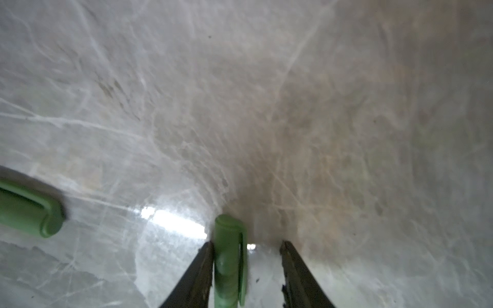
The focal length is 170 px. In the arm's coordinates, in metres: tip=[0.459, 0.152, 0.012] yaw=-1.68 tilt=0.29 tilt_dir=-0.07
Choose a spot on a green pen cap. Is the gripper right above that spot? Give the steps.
Green pen cap: pixel (229, 256)
Spot straight below the gripper: (246, 252)
Gap right in the picture ≈ -0.009 m
Gap up in the picture ≈ 0.001 m
Picture right, in the arm's axes = (cos(yaw), sin(yaw)) = (cos(-1.68), sin(-1.68)) = (-0.109, -0.994)
Picture up, in the arm's axes = (-sin(yaw), cos(yaw)) = (0.994, -0.109)
Move = gap right × picture right + gap up × picture up = -0.009 × (-0.109, -0.994) + 0.001 × (0.994, -0.109) = (0.002, 0.009) m
New position = tip + move = (0.459, 0.152) + (0.002, 0.009) = (0.461, 0.161) m
Distance to move = √(0.002² + 0.009²) = 0.009 m
Lined up (within 0.02 m)? 0.009 < 0.02, so yes
